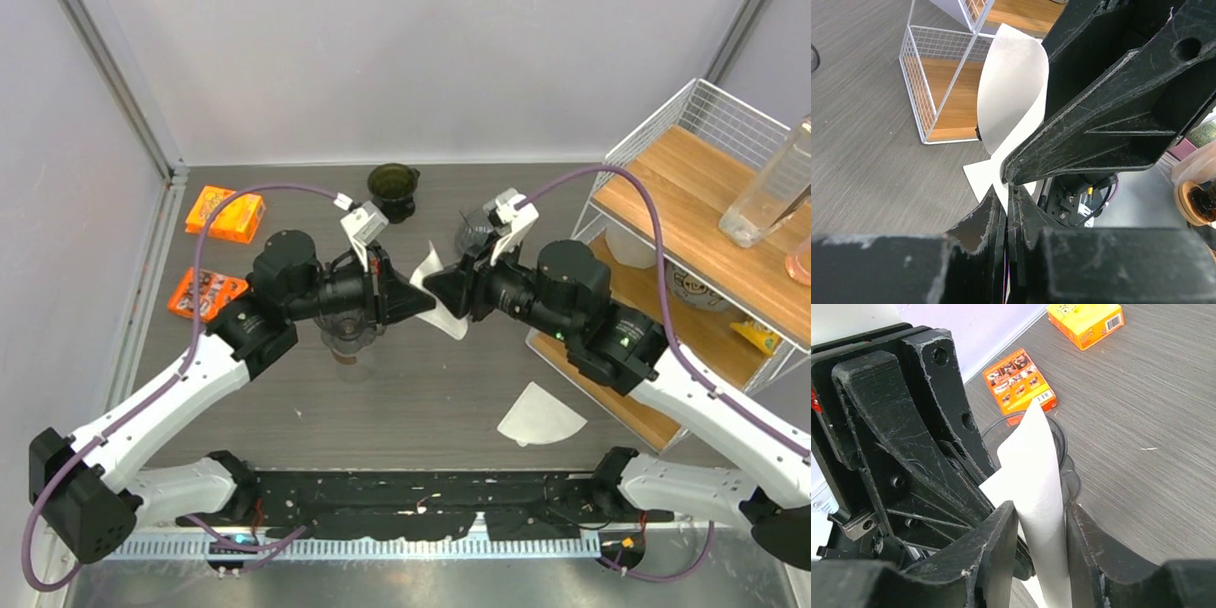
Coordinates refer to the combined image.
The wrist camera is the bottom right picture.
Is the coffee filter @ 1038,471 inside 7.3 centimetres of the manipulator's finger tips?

Yep.

